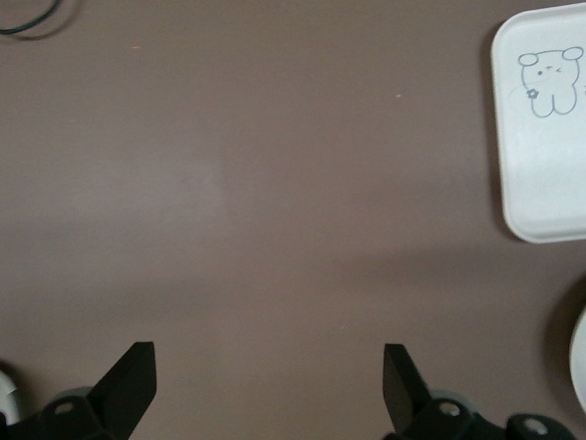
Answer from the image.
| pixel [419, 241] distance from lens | 0.398 m. |
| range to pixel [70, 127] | 0.415 m. |
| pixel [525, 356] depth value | 0.399 m. |
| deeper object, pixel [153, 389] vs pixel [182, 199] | Pixel [182, 199]. |
